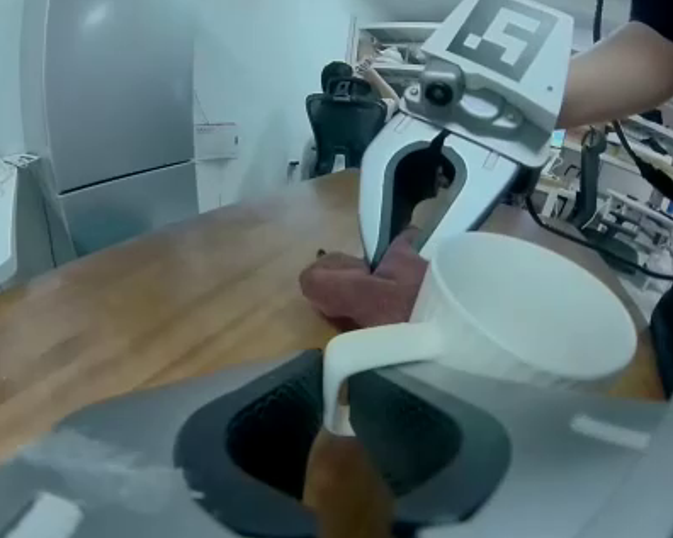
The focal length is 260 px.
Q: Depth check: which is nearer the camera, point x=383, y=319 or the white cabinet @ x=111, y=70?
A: point x=383, y=319
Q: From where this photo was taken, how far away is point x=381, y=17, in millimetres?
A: around 1951 millimetres
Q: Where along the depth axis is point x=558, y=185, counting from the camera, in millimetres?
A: around 1057 millimetres
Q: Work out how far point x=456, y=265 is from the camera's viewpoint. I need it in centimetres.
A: around 12.3 centimetres
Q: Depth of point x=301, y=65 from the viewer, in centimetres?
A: around 140.1 centimetres
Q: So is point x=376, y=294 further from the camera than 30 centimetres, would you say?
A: no
